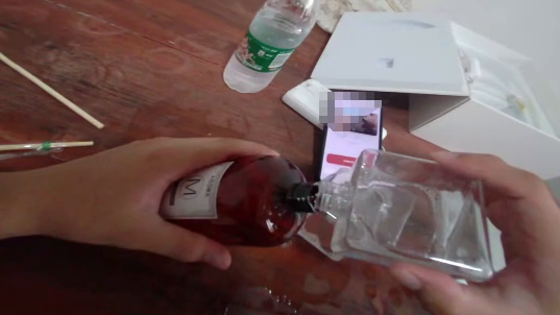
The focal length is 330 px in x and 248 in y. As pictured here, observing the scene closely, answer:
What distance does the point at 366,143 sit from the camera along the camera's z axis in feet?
1.33

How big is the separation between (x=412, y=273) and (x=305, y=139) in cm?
25.4

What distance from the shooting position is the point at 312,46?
538mm

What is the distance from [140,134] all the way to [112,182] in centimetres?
13.8

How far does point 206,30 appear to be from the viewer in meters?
0.46

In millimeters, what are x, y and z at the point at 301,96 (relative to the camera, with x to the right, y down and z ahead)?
(29, -105, 426)

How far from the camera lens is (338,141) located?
0.40 m

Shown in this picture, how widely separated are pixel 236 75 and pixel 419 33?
1.136ft

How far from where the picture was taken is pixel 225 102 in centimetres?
40.0

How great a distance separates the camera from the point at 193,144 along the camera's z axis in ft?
0.77

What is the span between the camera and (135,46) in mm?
389

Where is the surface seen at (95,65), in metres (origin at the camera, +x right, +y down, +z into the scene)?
(-0.212, -0.136, 0.356)

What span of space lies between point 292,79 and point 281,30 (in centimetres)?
15.3

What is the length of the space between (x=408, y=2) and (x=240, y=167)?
0.80 meters

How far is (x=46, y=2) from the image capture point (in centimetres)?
36.8

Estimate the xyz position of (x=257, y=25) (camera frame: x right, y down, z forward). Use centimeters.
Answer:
(-2.4, -17.9, 30.8)

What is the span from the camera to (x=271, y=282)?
33.4 cm
